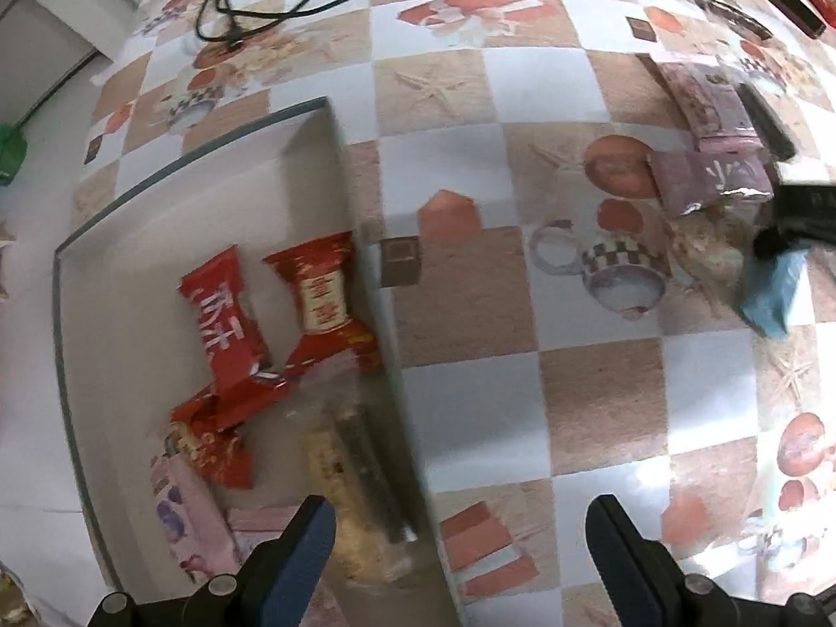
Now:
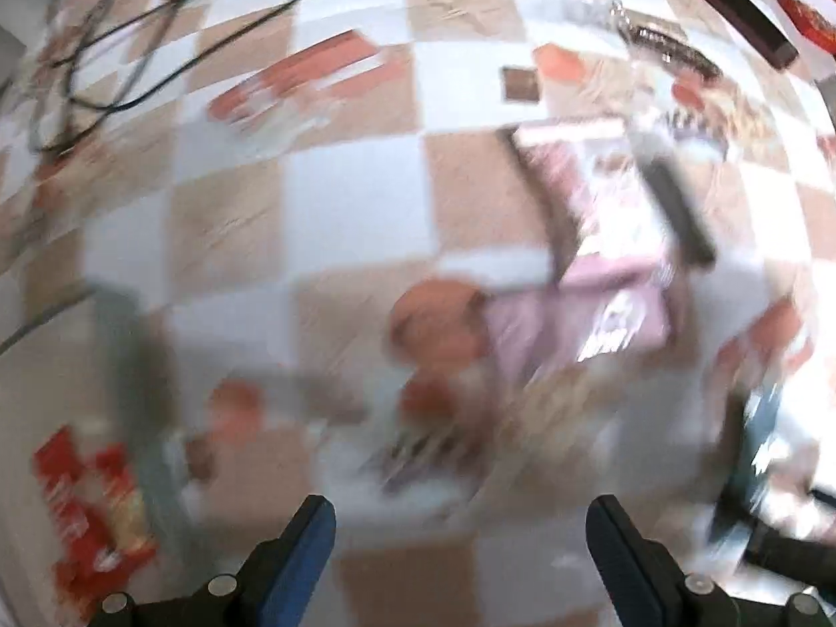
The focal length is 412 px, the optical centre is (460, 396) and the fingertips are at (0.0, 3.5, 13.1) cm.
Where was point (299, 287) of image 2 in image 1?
[507, 131]
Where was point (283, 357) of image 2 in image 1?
[496, 177]
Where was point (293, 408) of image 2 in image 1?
[506, 214]
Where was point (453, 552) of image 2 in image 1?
[648, 346]
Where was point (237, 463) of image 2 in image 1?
[452, 257]
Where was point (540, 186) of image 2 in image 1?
[671, 89]
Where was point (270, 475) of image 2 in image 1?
[484, 267]
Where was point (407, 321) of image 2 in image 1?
[596, 162]
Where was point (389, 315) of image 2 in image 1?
[582, 156]
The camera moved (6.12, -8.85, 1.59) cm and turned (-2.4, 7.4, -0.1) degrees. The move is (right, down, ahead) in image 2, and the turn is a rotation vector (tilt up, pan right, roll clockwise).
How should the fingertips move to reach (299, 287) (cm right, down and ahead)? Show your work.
In image 1: (507, 131)
Lens distortion: too large to triangulate
Estimated depth ≈ 13.9 cm
Right of the camera ≈ -5.9 cm
Down from the camera ≈ -4.0 cm
Offset = (right, down, depth) - fingertips = (-5.9, -4.0, 13.9) - (0.0, 3.5, 13.1) = (-5.9, -7.5, 0.8) cm
Between the fingers? no
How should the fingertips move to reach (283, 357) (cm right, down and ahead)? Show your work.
In image 1: (496, 177)
Lens distortion: too large to triangulate
Estimated depth ≈ 14.2 cm
Right of the camera ≈ -6.5 cm
Down from the camera ≈ -1.4 cm
Offset = (right, down, depth) - fingertips = (-6.5, -1.4, 14.2) - (0.0, 3.5, 13.1) = (-6.5, -4.9, 1.1) cm
Between the fingers? no
